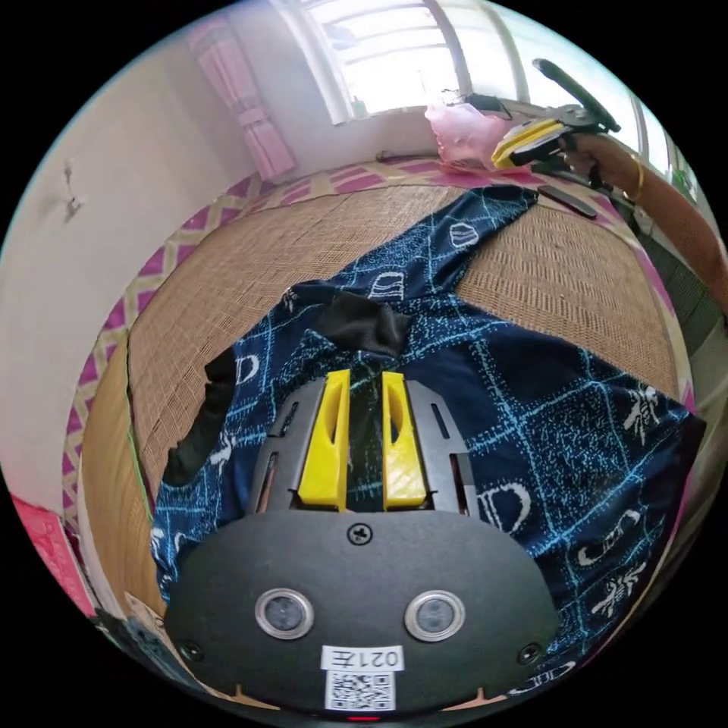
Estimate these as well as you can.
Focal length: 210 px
[request] How far is the spot at pixel column 482, row 241 from where the picture was taken?
[reply] About 25.2 centimetres
[request] What's the 3D distance the spot at pixel column 504, row 460 to the spot at pixel column 477, row 233?
[reply] About 29.9 centimetres
[request] Work out how far the spot at pixel column 487, row 496 is from the camera's viewpoint.
[reply] About 11.7 centimetres
[request] Camera-to-spot at pixel column 438, row 337 range?
[reply] About 17.9 centimetres
[request] So how far away from us is the spot at pixel column 514, row 410 in this picture?
[reply] About 14.0 centimetres
